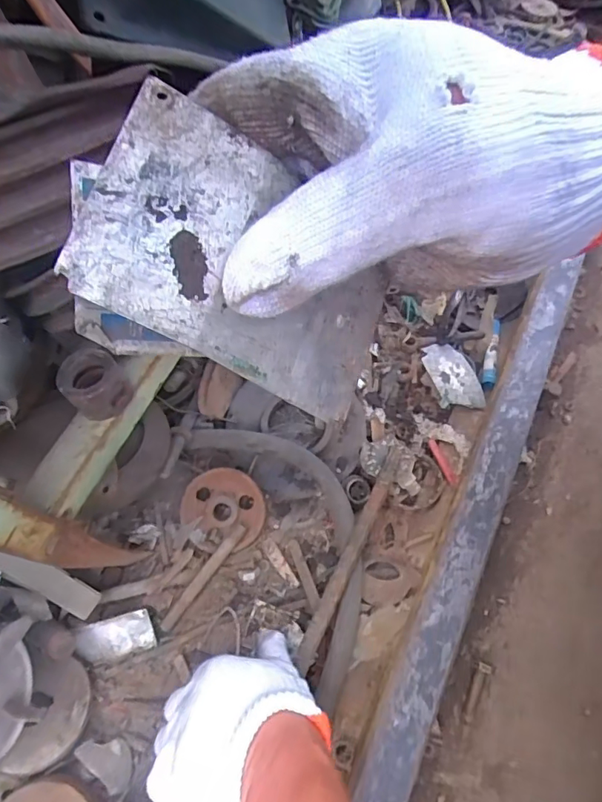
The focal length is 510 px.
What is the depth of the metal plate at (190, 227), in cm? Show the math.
Edges: (96, 175), (379, 318)
Actual size ≈ 10.2 cm
Size in pixels = √((379 - 96)² + (318 - 175)²) = 317 px
Distance = focal length × actual size / size in pixels = 510 × 10.2 / 317 = 16.4 cm
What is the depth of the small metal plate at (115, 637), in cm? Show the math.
Edges: (75, 650), (154, 628)
Actual size ≈ 7.2 cm
Size in pixels = √((154 - 75)² + (650 - 628)²) = 82 px
Distance = focal length × actual size / size in pixels = 510 × 7.2 / 82 = 44.8 cm
